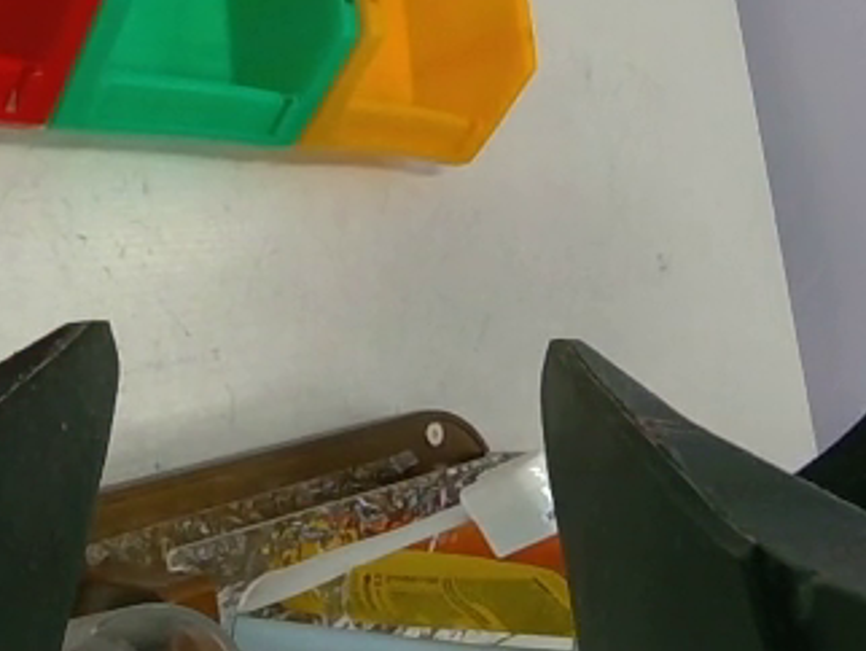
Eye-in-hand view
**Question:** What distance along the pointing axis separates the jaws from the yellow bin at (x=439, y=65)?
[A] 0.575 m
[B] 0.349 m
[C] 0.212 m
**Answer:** B

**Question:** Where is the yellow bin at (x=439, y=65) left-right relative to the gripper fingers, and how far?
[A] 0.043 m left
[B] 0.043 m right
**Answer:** B

